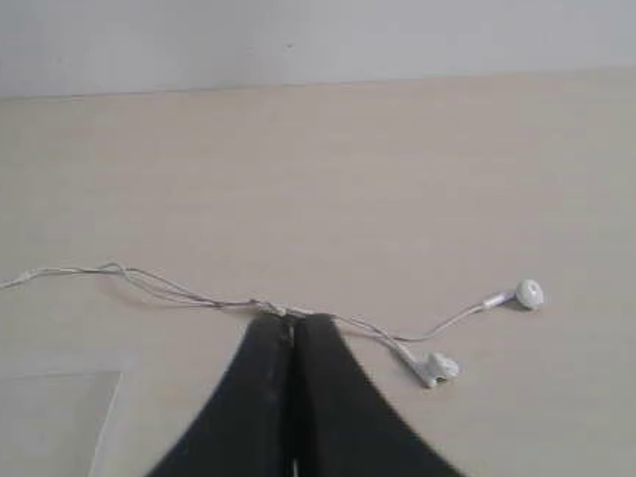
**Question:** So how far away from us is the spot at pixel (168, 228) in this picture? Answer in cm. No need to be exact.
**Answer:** Roughly 52 cm

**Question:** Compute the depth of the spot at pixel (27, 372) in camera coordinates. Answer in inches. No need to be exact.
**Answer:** Roughly 16 in

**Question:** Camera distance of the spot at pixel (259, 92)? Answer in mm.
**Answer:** Roughly 718 mm

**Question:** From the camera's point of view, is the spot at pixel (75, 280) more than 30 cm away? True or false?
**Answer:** True

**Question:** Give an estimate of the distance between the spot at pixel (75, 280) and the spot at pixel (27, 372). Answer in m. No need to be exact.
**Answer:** Roughly 0.08 m

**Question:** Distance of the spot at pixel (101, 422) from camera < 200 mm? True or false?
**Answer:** False

